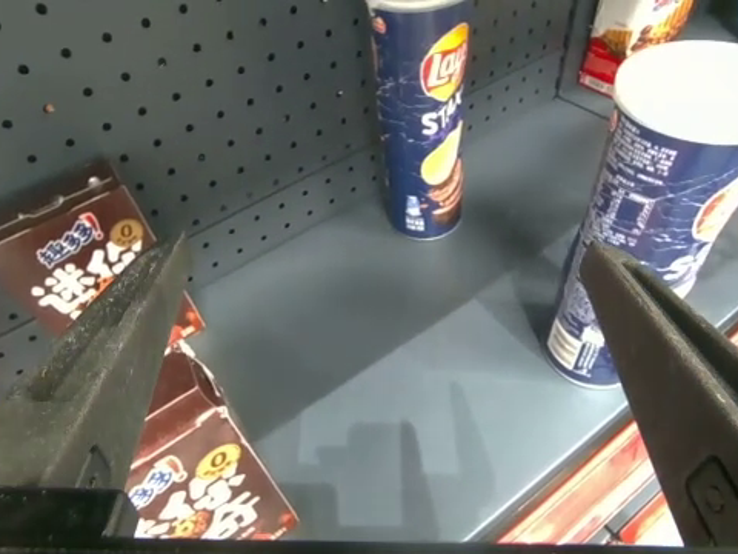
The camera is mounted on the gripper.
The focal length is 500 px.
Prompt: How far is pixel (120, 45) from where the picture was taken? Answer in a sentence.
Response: The depth of pixel (120, 45) is 30.1 centimetres.

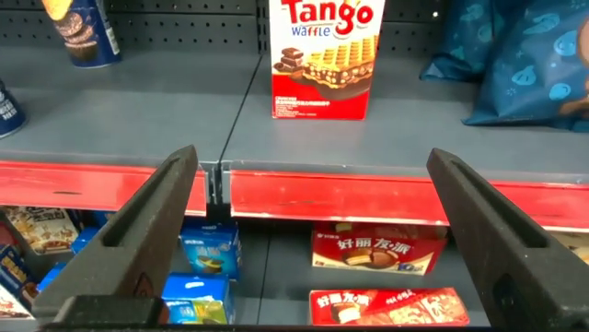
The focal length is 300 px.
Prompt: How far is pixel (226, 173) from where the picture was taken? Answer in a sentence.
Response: The depth of pixel (226, 173) is 27.2 centimetres.

